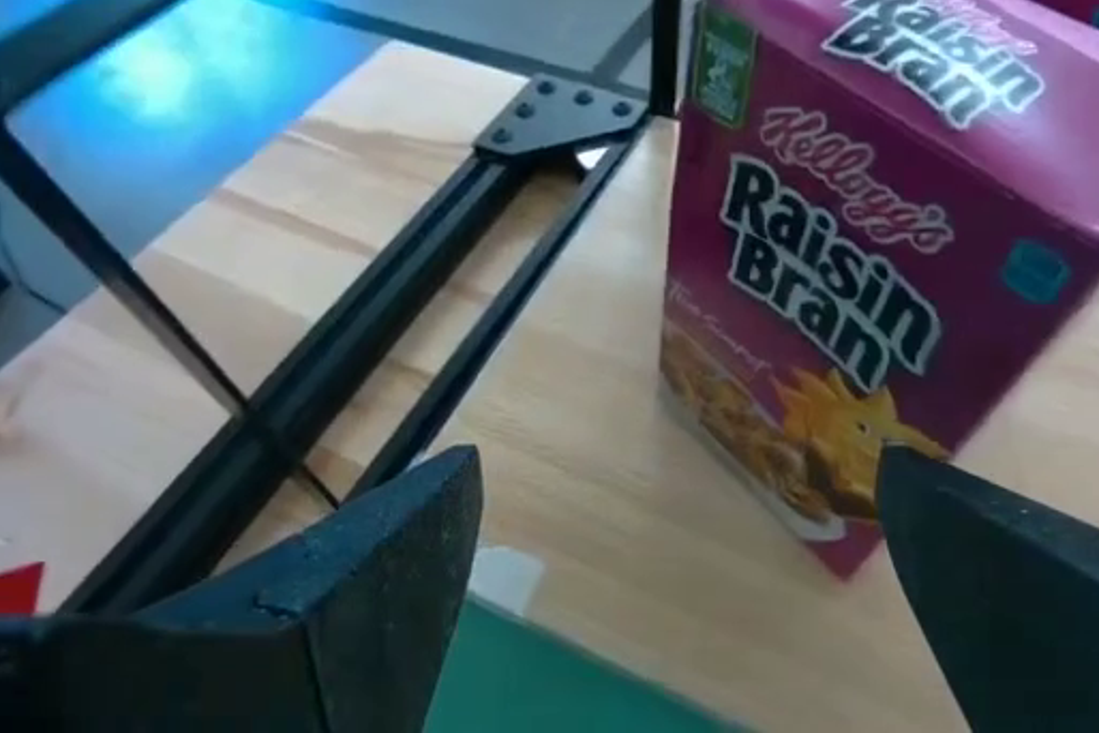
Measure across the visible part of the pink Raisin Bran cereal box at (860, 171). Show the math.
Actual size ≈ 7.6 cm
Edge pixels: (697, 24), (1049, 342)
Size in the image = √((1049 - 697)² + (342 - 24)²) = 474 px
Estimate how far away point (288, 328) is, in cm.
29.2
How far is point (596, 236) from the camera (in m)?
0.253
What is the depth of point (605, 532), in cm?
19.0
